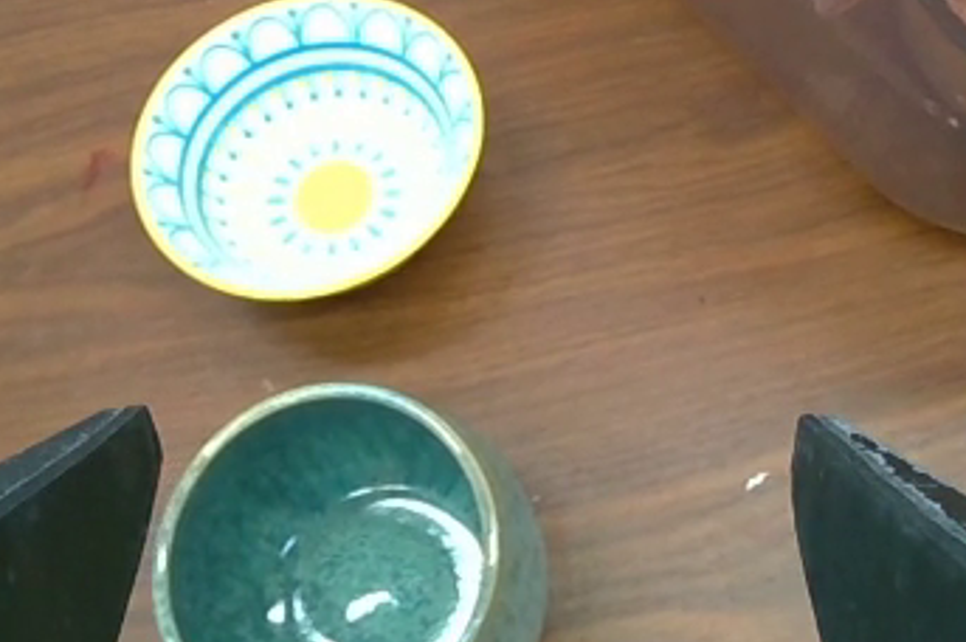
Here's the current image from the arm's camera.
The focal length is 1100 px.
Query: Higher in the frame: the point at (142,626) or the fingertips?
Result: the fingertips
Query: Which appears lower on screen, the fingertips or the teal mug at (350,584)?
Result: the teal mug at (350,584)
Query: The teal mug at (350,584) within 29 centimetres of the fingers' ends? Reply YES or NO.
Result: YES
